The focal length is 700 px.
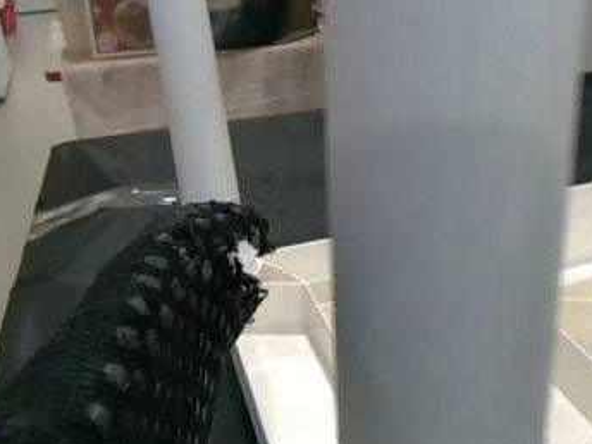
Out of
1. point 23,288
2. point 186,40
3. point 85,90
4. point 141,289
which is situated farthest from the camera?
point 85,90

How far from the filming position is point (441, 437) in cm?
9.9

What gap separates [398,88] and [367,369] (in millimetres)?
42

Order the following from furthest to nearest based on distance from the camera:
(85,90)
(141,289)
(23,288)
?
(85,90), (23,288), (141,289)

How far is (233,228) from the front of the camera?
3.79 inches

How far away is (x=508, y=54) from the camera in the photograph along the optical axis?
0.269 feet

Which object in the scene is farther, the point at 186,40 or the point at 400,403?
the point at 186,40

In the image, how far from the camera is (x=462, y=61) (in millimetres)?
82

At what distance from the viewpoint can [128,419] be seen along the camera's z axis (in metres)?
0.069

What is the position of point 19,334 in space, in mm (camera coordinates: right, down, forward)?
(-201, 82, 553)

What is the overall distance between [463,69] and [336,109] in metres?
0.020

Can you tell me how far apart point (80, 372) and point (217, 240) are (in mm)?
29

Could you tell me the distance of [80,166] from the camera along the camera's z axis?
846 mm

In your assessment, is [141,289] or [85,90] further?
[85,90]

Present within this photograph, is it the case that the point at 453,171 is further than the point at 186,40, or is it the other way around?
the point at 186,40

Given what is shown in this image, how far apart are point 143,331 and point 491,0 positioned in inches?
2.14

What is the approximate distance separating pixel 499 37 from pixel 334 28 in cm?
2.3

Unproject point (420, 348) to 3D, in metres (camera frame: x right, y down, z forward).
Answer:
(0.018, 0.018, 0.096)

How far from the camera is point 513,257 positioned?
0.092 m

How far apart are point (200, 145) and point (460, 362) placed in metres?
0.384

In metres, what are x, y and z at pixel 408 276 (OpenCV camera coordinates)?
(0.016, 0.007, 0.094)

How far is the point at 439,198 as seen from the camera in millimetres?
89

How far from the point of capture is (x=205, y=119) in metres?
0.457
